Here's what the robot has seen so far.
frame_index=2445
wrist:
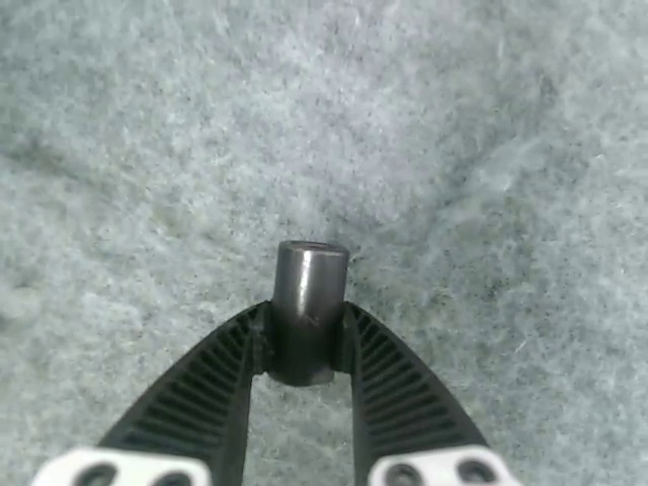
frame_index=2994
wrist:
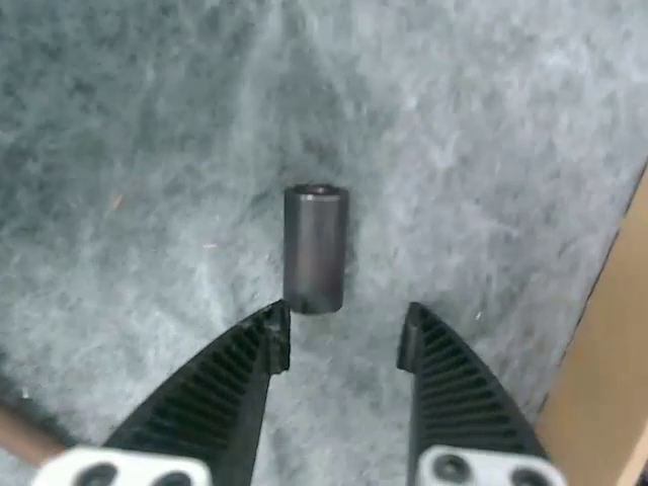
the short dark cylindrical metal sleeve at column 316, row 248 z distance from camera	135 mm
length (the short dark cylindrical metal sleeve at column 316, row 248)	39 mm
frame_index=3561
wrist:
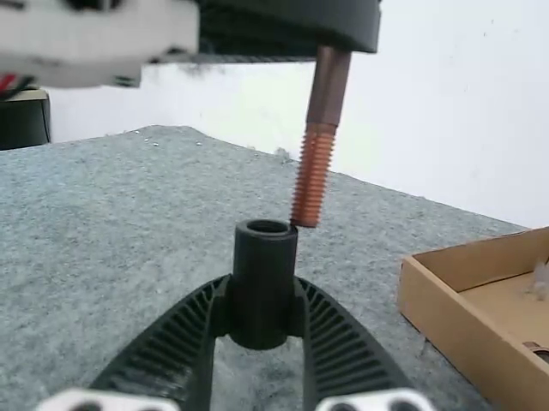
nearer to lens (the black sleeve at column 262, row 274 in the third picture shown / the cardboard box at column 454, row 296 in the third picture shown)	the black sleeve
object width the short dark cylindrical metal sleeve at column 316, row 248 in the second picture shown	19 mm
